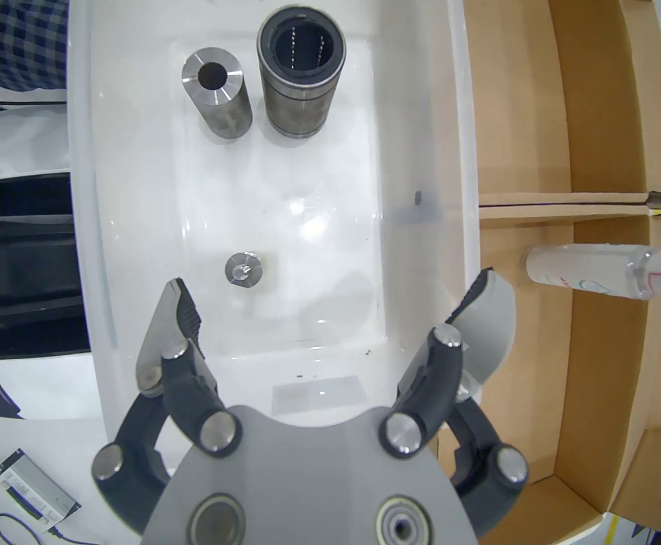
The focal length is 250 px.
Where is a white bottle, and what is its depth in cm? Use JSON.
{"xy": [582, 271], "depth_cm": 18.3}
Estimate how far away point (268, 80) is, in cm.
14.3
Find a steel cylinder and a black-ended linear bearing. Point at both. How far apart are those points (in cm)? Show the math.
Steel cylinder: pixel (217, 100), depth ≈ 15.1 cm
Black-ended linear bearing: pixel (299, 73), depth ≈ 13.7 cm
Gap in the image plane ≈ 5.3 cm
Depth gap = 15.1 − 13.7 = 1.4 cm
Distance = √(gap in the image plane² + depth gap²) = √(5.3² + 1.4²) = 5.5 cm
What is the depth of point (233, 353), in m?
0.213
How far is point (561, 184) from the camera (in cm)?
23.9
